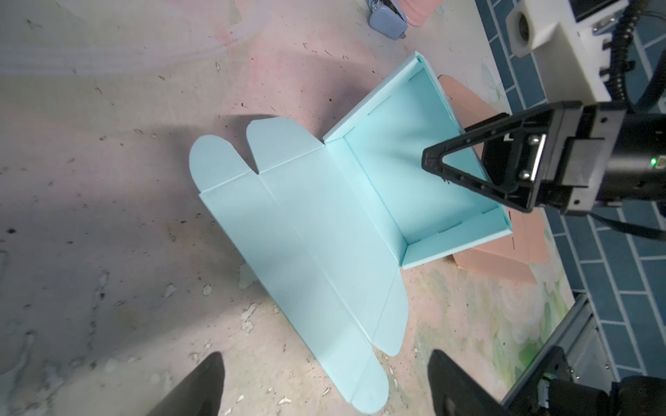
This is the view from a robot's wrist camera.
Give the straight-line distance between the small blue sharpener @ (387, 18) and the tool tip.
40.0cm
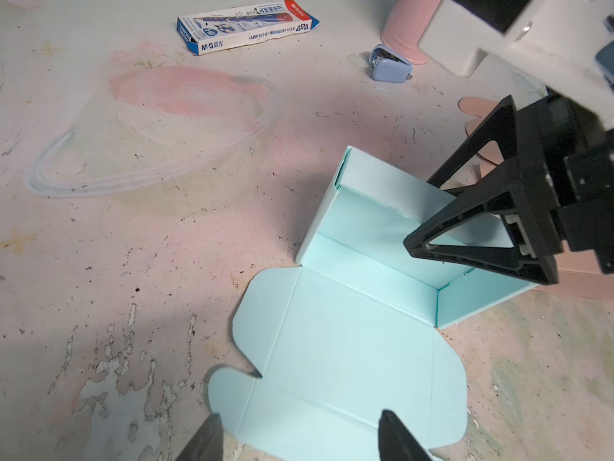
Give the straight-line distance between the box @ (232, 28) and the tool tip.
43.9cm
